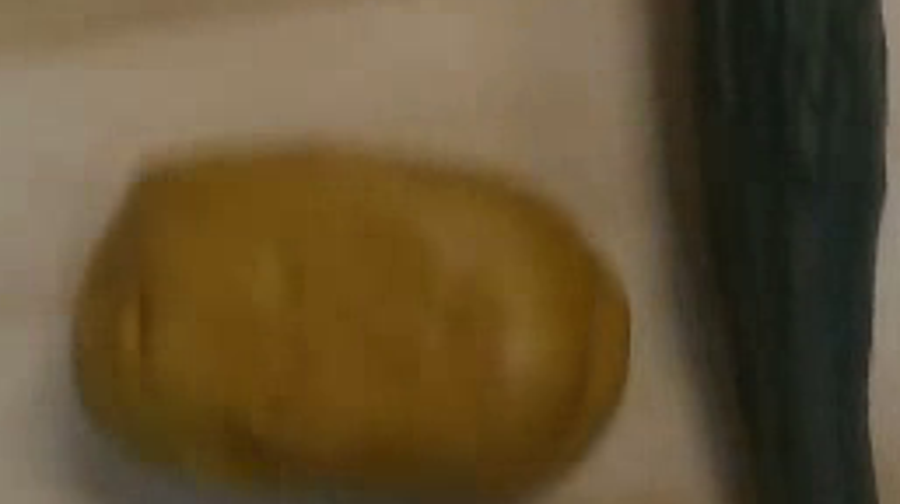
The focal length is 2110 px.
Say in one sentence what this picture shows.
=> It is a blurry close view of an oval yellow-brown object on a pale surface, with a long dark object beside it on the right.
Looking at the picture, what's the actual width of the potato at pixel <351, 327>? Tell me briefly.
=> The real width of the potato at pixel <351, 327> is roughly 5.8 cm.
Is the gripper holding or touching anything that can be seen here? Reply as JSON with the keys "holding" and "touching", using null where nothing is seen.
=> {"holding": null, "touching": null}
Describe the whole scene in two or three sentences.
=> A rounded, yellow-brown object that looks like a potato or a fruit lies on a pale surface. To its right, a long, dark greenish object runs from the top of the view to the bottom. The picture is blurry and rather dim.
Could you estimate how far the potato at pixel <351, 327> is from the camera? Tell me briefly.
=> The potato at pixel <351, 327> appears at a camera distance of 34.1 cm.
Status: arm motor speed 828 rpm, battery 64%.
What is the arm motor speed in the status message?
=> The arm motor speed is 828 rpm.
